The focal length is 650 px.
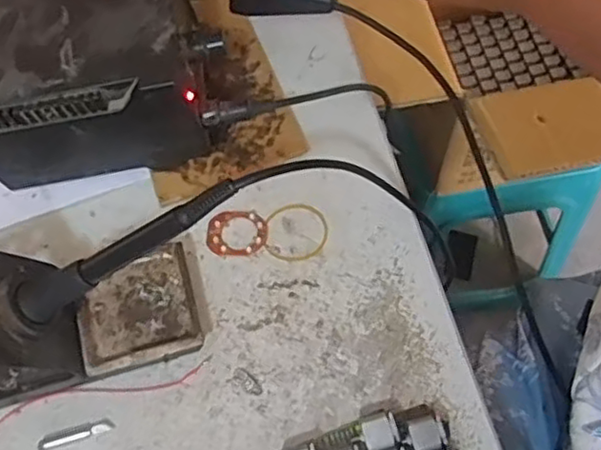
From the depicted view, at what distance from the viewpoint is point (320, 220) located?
43.7cm

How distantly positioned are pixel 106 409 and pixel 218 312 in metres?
0.09

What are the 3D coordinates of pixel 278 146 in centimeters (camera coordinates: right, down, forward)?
(-1.5, -5.4, 45.4)

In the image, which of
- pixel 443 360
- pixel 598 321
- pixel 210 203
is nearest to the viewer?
pixel 598 321

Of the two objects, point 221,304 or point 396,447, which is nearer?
point 396,447

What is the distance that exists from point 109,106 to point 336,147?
0.16 m

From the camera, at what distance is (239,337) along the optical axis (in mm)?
403

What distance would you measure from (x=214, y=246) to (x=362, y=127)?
0.448ft

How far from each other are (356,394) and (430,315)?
0.07 meters

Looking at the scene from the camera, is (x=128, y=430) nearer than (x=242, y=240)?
Yes

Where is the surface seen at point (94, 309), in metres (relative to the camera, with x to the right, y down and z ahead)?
(-0.125, 0.052, 0.401)

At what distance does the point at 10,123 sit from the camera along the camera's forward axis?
389mm

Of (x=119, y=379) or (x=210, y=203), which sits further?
(x=119, y=379)

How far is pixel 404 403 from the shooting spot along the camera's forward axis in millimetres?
382

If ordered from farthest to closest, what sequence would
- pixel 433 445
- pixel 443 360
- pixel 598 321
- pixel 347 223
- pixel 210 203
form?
pixel 347 223
pixel 443 360
pixel 433 445
pixel 210 203
pixel 598 321

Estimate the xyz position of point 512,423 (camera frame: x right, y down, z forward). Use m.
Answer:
(0.154, 0.144, 0.467)

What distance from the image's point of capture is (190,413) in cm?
38.4

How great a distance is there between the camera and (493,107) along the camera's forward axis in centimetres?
62.8

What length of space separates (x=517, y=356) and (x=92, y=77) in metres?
0.37

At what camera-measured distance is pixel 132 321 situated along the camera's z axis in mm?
401

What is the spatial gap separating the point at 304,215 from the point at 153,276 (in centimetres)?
10.6

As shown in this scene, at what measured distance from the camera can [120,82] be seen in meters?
0.38

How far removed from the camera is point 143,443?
379mm
